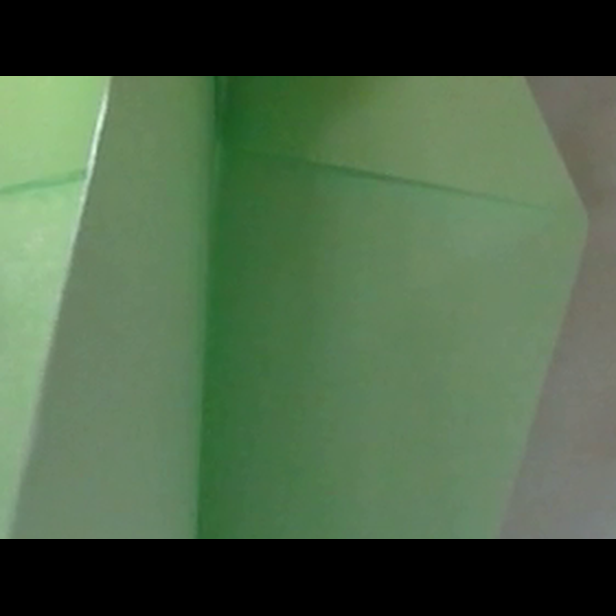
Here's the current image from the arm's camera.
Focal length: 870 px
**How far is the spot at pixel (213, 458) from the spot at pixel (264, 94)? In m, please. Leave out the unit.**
0.040

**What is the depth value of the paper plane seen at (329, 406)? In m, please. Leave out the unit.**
0.089

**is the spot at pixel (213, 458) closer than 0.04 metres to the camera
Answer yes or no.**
No

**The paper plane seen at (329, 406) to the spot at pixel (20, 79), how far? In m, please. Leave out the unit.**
0.054

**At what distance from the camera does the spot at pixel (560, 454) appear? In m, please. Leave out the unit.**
0.087

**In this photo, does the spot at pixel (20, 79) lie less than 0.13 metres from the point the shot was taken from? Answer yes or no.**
Yes

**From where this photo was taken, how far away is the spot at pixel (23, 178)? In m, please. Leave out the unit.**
0.097

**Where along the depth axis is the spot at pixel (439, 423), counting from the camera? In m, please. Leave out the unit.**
0.088

